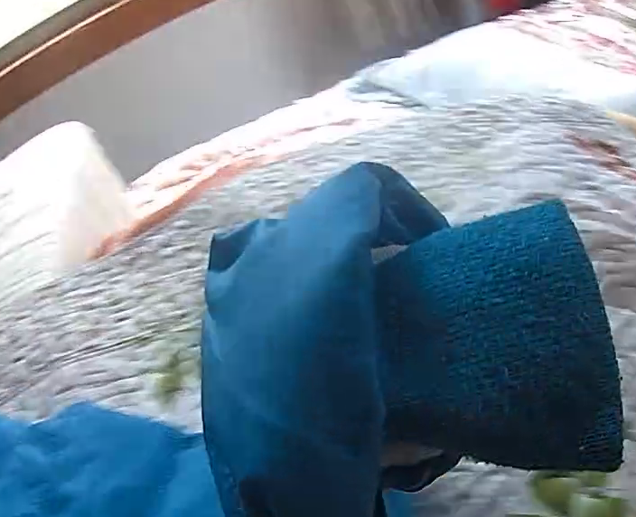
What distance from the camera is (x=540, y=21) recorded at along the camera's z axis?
1468 mm

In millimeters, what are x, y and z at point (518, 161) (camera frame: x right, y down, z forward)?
(149, -77, 395)

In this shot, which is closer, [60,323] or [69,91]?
[60,323]

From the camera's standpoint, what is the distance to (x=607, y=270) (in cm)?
28.7

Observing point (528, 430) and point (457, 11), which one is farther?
point (457, 11)

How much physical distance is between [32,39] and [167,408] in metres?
1.756

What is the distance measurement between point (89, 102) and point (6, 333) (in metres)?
1.454

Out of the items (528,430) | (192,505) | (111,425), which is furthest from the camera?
(111,425)

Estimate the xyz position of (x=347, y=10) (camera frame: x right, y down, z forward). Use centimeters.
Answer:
(9.8, -86.0, 177.6)

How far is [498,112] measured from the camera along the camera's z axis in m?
0.490

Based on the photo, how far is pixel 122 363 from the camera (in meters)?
0.389

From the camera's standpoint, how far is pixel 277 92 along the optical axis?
1.931 metres

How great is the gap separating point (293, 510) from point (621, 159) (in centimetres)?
44.0

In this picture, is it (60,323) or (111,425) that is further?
(60,323)

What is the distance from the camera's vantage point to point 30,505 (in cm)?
24.8

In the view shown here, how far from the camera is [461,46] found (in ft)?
4.392

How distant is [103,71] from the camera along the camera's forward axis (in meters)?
1.671

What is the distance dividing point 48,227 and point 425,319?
658 mm

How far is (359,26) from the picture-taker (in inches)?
70.56

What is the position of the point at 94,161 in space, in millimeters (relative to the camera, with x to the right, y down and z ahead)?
(-438, -205, 1029)

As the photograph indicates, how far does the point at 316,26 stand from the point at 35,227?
4.882ft

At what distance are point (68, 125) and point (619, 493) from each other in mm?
1159

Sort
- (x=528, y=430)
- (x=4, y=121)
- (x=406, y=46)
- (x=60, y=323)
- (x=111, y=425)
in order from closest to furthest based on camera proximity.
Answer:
(x=528, y=430) < (x=111, y=425) < (x=60, y=323) < (x=4, y=121) < (x=406, y=46)
